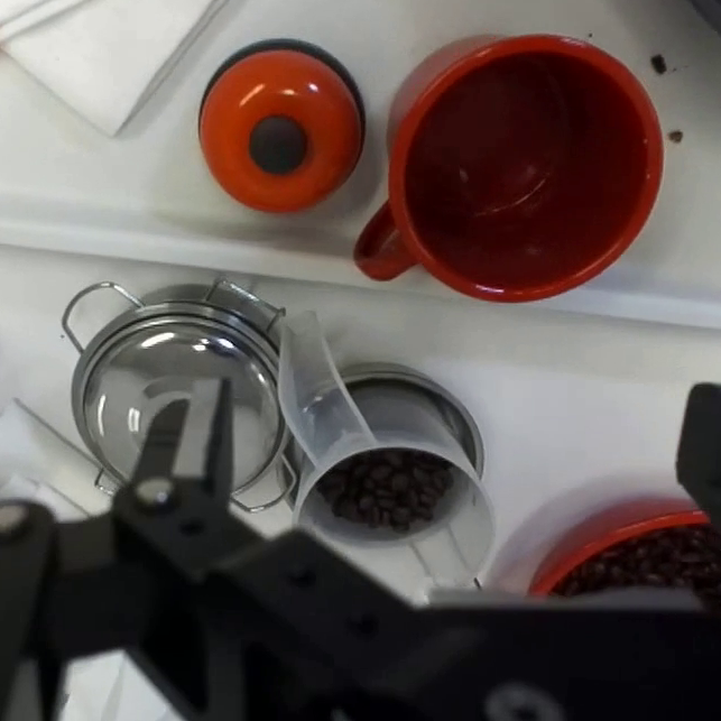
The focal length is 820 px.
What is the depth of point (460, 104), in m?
0.35
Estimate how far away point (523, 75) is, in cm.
34.1
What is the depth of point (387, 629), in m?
0.08
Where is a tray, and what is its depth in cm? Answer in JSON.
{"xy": [28, 222], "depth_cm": 35.7}
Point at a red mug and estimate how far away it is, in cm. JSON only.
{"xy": [528, 169], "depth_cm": 35.8}
